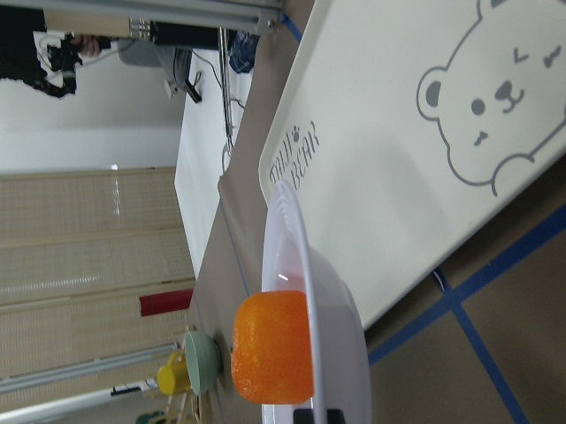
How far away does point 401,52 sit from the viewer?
1.012 feet

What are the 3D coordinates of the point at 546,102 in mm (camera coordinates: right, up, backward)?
(138, 57, -214)

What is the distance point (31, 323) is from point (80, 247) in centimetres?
41.6

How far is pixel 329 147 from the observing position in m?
0.41

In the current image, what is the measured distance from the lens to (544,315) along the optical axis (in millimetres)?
226

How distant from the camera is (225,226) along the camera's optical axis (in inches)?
30.38

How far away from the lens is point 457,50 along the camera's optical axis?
0.26 metres

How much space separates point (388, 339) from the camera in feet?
1.16

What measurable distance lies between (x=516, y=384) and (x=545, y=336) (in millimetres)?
40

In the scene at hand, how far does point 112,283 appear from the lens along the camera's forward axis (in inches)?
79.11

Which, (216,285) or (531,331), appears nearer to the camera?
(531,331)

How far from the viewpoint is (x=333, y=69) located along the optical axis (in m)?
0.39

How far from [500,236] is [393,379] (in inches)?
6.77

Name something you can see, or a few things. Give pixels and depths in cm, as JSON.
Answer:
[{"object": "tilted plate", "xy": [329, 292], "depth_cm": 17.9}, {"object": "tray", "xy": [398, 177], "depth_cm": 32.2}, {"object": "orange", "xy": [272, 347], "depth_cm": 18.0}]

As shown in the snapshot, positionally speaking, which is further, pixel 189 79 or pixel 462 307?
pixel 189 79

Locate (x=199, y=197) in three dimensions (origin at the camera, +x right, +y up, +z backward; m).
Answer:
(-0.283, 0.044, -1.366)

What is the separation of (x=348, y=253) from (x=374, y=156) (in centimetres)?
10.1

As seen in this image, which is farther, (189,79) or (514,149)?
(189,79)
